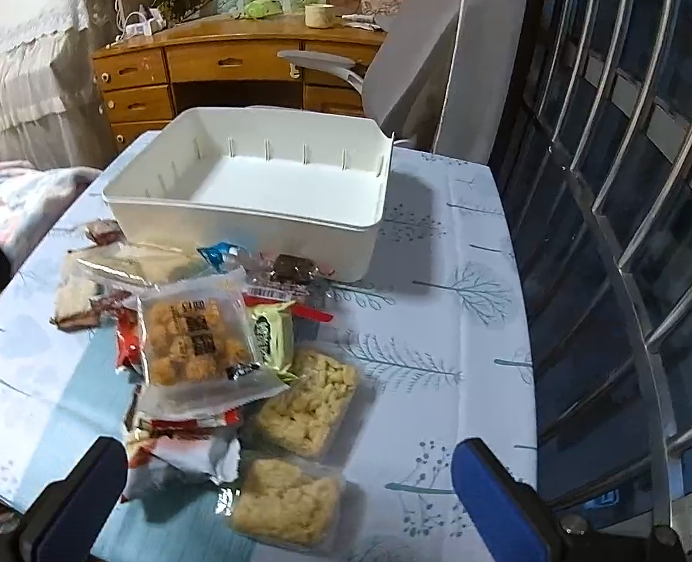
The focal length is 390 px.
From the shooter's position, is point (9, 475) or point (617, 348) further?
point (617, 348)

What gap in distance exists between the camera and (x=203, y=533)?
237 mm

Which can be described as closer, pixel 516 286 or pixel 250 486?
pixel 250 486

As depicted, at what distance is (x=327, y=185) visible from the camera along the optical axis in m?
0.545

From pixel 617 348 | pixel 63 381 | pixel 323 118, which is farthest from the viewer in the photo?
pixel 323 118

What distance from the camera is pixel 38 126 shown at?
46.83 inches

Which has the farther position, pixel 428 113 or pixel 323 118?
pixel 428 113

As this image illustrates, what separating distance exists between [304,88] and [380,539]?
1261 millimetres

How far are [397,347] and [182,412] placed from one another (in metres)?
0.212

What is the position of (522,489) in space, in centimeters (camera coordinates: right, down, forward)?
(4.7, 5.0, 8.1)

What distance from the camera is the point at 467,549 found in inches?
9.70

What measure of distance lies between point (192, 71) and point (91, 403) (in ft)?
4.097

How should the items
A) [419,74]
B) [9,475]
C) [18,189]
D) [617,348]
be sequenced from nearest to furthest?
1. [9,475]
2. [617,348]
3. [419,74]
4. [18,189]

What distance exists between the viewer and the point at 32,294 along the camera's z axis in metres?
0.376

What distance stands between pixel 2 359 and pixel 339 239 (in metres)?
0.407

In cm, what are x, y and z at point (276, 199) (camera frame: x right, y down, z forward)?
(-9.1, -11.1, 51.3)

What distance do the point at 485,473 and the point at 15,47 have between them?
6.625ft

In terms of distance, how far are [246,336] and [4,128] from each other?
1871mm

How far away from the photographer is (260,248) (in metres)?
0.395

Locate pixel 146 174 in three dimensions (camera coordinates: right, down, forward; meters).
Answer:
(-0.259, -0.150, 0.455)

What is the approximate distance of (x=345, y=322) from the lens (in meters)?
0.387

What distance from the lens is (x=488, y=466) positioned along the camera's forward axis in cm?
9.2

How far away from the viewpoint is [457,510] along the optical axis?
0.882 ft
